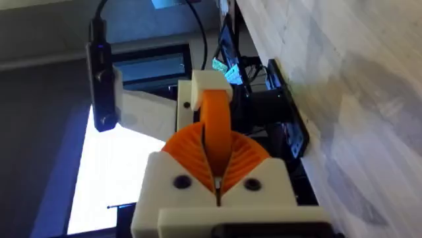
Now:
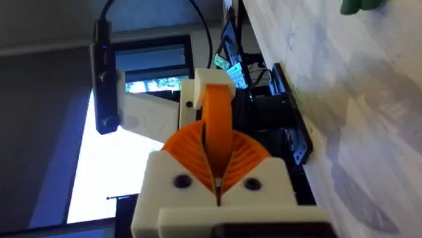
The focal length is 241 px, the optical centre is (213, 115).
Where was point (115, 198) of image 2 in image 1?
[115, 207]
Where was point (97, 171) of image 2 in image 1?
[98, 181]
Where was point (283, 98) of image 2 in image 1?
[279, 93]
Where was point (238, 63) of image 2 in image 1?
[235, 65]
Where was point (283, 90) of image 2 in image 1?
[279, 85]
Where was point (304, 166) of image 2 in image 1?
[302, 159]
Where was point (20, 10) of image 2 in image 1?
[20, 24]
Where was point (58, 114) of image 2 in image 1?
[58, 125]
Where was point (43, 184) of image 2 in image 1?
[44, 195]
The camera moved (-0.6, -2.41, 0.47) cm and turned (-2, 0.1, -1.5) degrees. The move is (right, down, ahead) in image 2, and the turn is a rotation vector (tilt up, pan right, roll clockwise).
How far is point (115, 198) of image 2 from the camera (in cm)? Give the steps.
In image 1: (115, 207)
Lens distortion: small
Without the rotation = (115, 207) rotated by (2, -0.1, 1.5) degrees = (113, 195)
Disparity in y = 195 - 198 = -3 px, too small to triangulate
Estimated depth: about 308.3 cm
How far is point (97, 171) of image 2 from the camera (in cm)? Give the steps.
In image 1: (98, 181)
Lens distortion: small
Without the rotation = (98, 181) rotated by (2, -0.1, 1.5) degrees = (97, 169)
Disparity in y = 169 - 171 = -2 px, too small to triangulate
Estimated depth: about 328.2 cm
